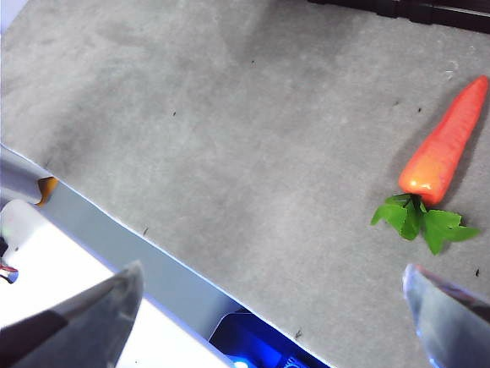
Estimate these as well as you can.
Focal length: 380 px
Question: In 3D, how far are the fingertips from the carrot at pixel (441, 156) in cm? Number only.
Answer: 24.8

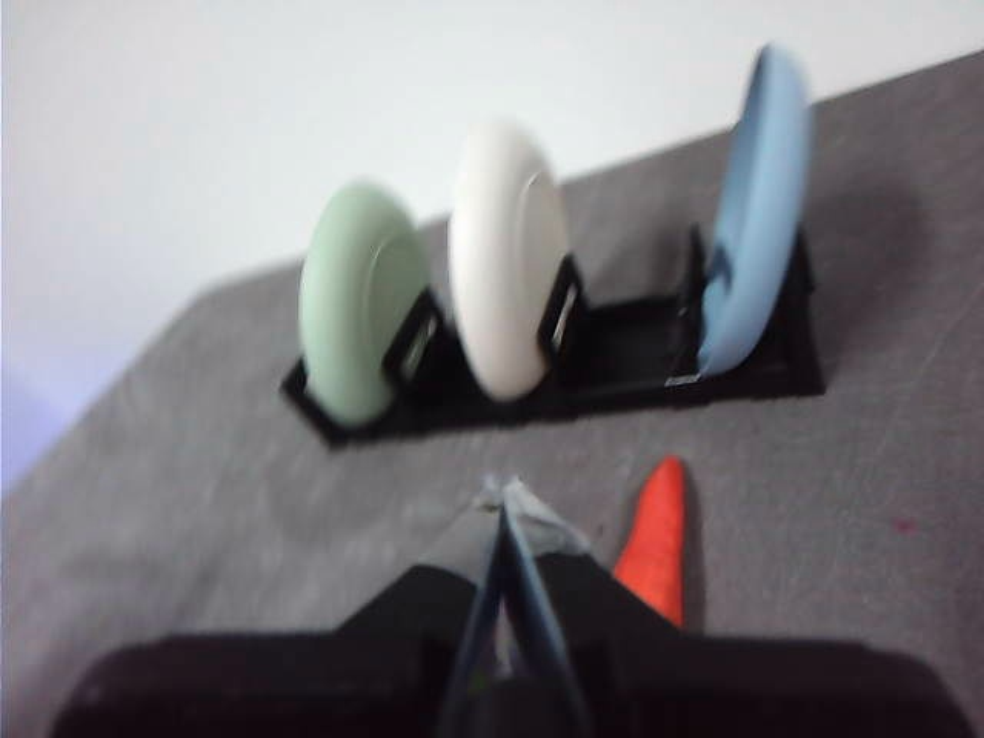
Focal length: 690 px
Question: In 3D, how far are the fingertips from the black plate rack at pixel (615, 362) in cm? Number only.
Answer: 40.2

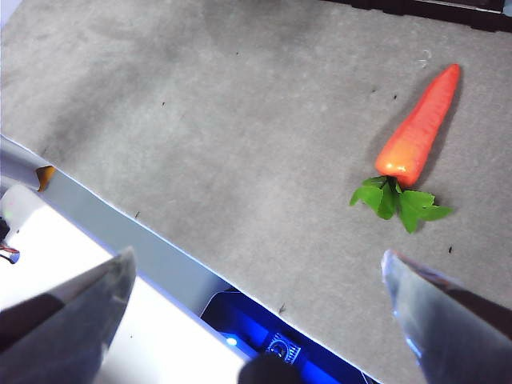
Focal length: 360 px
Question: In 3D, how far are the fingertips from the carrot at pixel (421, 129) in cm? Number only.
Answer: 25.9

